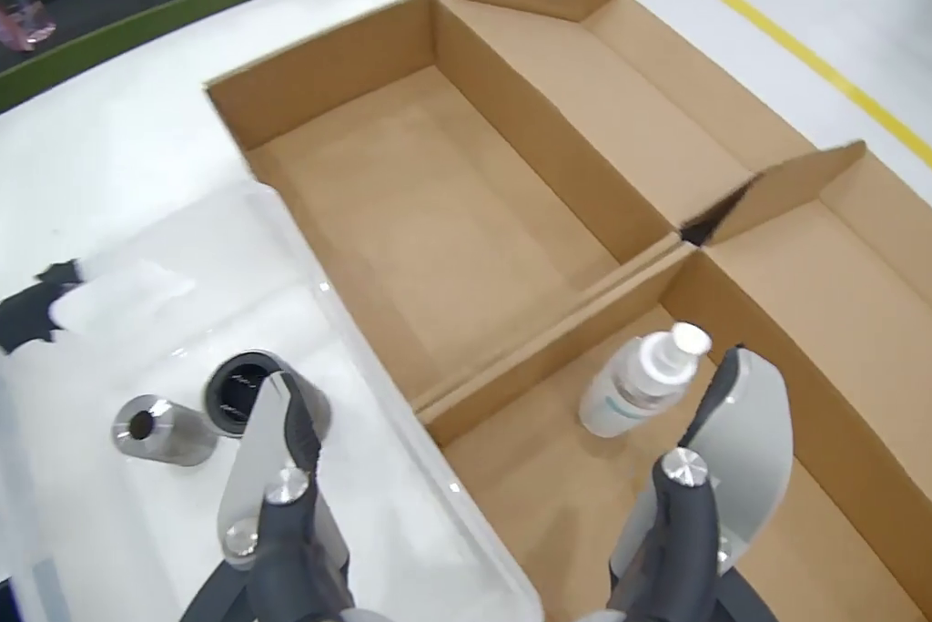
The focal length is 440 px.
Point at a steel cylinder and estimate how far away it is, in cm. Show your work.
Pixel: (158, 430)
Opposite edges: (155, 461), (176, 403)
Size in the image = √((176 − 155)² + (461 − 403)²) = 62 px
True size ≈ 3.8 cm
Distance = focal length × true size / size in the image = 440 × 3.8 / 62 = 27.0 cm
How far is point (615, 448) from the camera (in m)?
0.300
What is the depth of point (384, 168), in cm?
37.7
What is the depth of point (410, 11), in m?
0.370
